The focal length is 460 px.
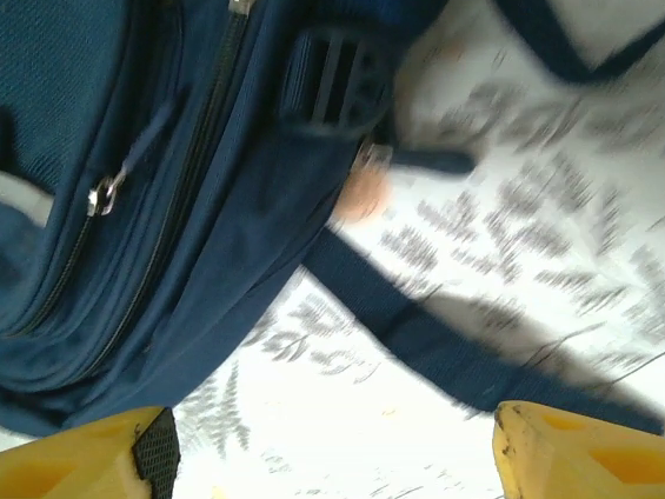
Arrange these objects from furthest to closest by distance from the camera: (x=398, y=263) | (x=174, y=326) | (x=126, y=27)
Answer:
(x=398, y=263), (x=174, y=326), (x=126, y=27)

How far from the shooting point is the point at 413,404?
189 millimetres

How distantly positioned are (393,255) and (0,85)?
15.9cm

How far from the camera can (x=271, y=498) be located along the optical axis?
23.0 cm

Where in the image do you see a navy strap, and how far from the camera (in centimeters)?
[444,345], 17.4 centimeters

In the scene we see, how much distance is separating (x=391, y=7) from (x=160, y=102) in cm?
7.8

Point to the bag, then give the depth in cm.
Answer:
[124, 179], 14.7 cm

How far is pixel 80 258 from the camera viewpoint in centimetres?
15.1

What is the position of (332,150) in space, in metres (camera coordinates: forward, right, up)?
(0.152, 0.000, 0.033)

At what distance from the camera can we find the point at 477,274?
0.568 ft

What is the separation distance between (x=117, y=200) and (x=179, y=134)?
0.03 m

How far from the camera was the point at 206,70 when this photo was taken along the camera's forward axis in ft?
0.47

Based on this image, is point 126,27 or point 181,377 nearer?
point 126,27

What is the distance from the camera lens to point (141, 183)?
0.15m

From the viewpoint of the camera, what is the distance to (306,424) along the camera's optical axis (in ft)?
0.71

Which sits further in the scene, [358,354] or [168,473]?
[358,354]

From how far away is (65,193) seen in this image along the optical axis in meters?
0.14

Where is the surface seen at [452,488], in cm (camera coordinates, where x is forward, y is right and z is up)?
(18.3, 4.8, -9.6)

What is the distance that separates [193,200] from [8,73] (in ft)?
0.28
